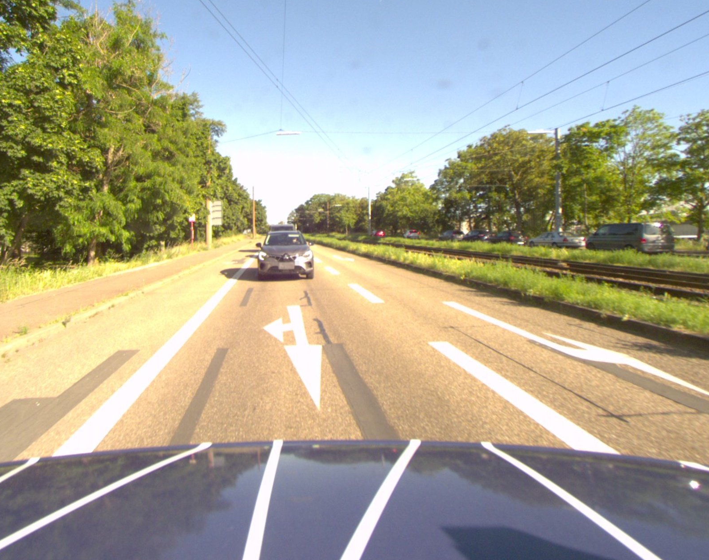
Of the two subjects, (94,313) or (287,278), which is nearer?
(94,313)

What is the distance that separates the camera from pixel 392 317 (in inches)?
317

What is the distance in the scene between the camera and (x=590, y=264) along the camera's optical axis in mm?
18980

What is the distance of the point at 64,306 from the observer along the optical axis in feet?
27.2

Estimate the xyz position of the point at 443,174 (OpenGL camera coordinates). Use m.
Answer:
(11.16, 14.21, -56.06)

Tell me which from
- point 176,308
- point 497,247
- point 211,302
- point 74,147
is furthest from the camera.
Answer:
point 497,247

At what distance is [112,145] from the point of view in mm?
13927

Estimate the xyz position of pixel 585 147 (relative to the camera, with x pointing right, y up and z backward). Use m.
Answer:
(18.71, 11.26, -37.25)

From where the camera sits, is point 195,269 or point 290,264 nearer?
point 290,264

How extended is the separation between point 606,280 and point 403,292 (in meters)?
7.22

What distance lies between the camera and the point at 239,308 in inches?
343

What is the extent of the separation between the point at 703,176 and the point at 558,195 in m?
12.0

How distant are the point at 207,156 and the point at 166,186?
880 inches

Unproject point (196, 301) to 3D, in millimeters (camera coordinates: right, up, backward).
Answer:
(-3972, -541, -9637)

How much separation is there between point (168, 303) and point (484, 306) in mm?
7162

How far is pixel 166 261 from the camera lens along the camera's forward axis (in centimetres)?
2117

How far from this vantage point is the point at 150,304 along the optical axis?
9191mm

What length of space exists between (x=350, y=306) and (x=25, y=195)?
343 inches

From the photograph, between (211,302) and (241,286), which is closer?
(211,302)

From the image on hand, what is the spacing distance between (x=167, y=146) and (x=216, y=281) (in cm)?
869

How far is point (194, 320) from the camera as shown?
25.0 ft

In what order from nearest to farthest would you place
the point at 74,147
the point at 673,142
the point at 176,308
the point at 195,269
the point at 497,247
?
the point at 176,308, the point at 74,147, the point at 195,269, the point at 497,247, the point at 673,142

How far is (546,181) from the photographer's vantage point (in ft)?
164
